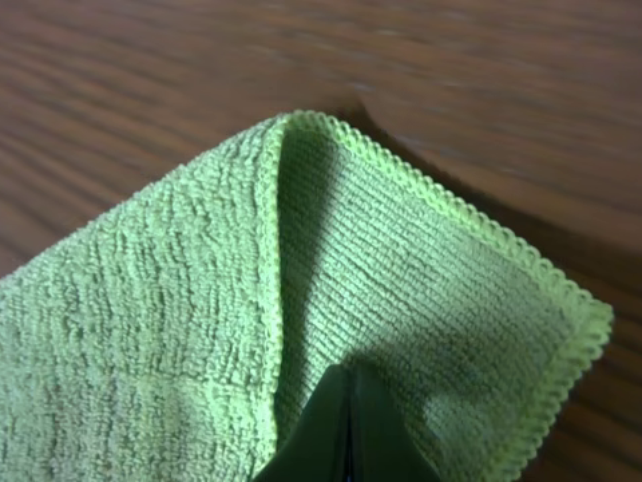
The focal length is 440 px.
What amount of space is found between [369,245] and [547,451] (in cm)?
5.7

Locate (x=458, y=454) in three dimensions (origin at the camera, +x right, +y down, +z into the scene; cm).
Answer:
(2.9, 4.6, 9.1)

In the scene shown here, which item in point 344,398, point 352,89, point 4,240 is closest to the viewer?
point 344,398

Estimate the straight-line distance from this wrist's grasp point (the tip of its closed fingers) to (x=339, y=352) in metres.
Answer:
0.011

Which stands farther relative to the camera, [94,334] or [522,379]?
[94,334]

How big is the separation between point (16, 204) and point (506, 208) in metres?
0.141

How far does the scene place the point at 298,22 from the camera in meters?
0.110

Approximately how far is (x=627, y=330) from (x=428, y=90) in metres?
0.065

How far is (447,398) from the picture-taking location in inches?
3.63

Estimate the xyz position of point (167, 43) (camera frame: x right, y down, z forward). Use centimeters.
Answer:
(-4.3, -5.5, 12.4)

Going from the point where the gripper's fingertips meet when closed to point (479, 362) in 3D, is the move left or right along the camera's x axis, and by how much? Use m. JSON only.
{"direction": "right", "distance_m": 0.027}

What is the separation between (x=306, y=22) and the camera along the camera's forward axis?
0.110m

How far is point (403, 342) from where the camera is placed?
0.314 feet

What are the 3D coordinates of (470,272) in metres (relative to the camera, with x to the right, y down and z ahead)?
(0.032, 0.007, 0.092)

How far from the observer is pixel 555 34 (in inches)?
3.51

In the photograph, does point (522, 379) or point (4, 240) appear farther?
point (4, 240)

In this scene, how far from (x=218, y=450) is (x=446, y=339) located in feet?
0.199

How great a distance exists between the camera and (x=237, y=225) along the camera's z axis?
4.16 inches

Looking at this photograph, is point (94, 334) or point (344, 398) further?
point (94, 334)

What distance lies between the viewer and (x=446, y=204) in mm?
93

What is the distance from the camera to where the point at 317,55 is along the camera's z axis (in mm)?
108

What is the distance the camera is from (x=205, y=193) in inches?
4.20

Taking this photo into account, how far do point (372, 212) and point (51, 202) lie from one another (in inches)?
3.85

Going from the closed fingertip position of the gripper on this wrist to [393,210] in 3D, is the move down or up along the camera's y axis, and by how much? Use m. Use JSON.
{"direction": "up", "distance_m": 0.041}

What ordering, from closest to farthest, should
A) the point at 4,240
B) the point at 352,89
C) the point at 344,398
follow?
the point at 344,398 → the point at 352,89 → the point at 4,240

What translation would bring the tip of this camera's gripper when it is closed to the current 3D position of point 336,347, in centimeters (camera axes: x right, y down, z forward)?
(-0.3, -1.0, 0.6)

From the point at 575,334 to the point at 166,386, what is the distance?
0.094 metres
